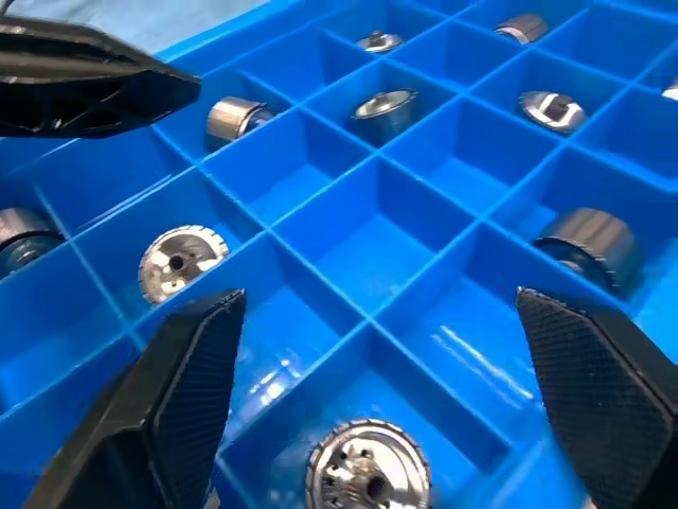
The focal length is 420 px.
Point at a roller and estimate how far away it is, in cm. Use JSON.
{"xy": [368, 471], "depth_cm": 12.3}
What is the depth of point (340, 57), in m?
0.243
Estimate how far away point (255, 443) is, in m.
0.127
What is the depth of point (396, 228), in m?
0.199
